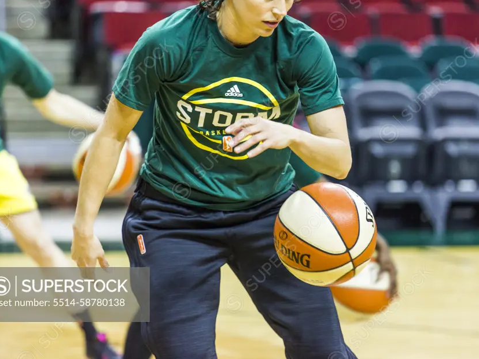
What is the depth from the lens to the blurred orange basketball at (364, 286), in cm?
683.6
